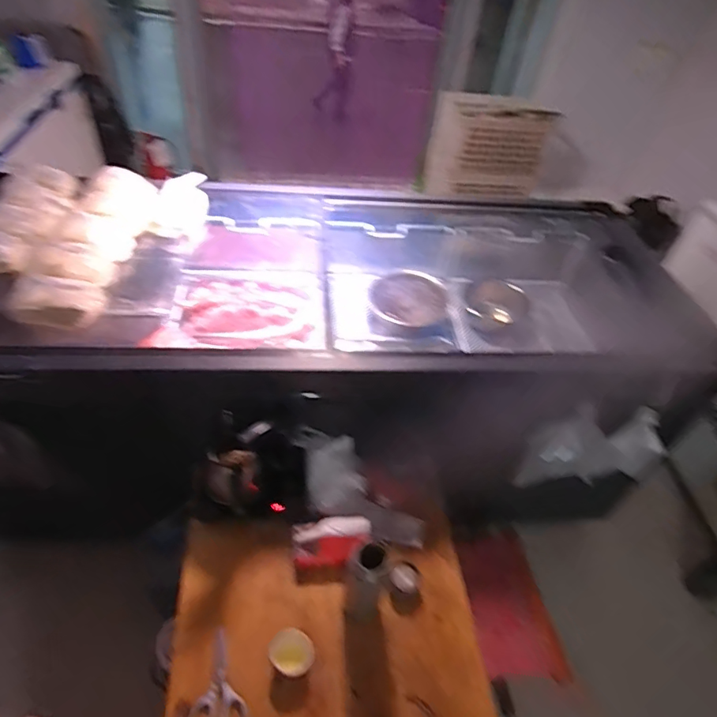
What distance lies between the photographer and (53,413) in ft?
3.547

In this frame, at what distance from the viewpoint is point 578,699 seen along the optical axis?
1.797 m

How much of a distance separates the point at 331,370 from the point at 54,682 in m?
0.989

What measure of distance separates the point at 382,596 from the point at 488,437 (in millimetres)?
491

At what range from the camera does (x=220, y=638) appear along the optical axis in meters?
0.986

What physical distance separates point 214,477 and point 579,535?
1.583 m

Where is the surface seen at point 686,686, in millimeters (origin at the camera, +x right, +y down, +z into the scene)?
(1079, 1079, 1635)

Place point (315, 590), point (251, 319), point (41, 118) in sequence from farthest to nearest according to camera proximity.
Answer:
1. point (41, 118)
2. point (251, 319)
3. point (315, 590)

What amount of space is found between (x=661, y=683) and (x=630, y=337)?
1.179 meters

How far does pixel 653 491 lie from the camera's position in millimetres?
1897

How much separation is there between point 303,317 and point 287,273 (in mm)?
198

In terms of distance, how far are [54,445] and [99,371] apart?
0.266 meters

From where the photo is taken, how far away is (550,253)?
5.908ft

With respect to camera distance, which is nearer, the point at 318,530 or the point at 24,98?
the point at 318,530

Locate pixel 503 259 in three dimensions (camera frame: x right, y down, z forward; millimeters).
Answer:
(521, -356, 1786)

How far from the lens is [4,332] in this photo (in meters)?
1.243

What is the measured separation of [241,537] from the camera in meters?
1.124

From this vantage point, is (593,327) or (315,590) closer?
(315,590)

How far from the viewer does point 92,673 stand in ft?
3.863

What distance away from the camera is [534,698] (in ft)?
5.880

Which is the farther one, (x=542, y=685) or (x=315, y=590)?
(x=542, y=685)

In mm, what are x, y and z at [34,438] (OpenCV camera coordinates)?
(-729, 180, 1118)

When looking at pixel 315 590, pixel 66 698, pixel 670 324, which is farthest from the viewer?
pixel 670 324
